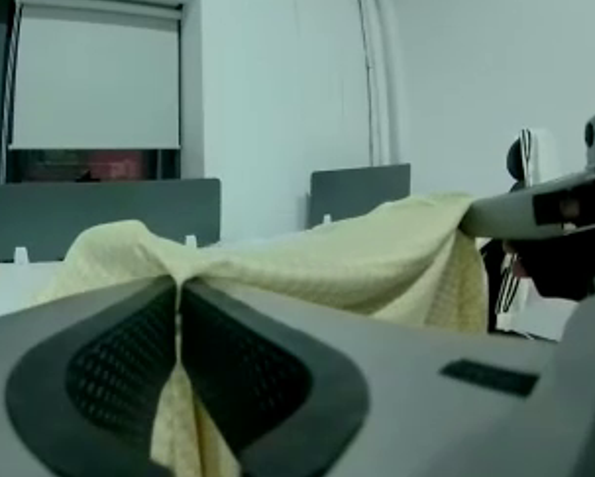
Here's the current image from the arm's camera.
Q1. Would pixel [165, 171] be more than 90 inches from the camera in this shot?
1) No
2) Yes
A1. 1

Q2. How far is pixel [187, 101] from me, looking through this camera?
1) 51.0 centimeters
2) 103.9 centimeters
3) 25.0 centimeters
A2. 2

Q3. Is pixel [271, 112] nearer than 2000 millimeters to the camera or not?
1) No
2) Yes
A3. 2

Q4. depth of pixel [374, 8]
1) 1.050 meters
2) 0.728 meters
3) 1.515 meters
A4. 3

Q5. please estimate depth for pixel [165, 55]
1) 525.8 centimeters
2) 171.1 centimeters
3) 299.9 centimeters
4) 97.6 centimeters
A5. 4

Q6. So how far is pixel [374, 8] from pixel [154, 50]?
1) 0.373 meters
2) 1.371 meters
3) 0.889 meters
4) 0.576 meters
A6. 2

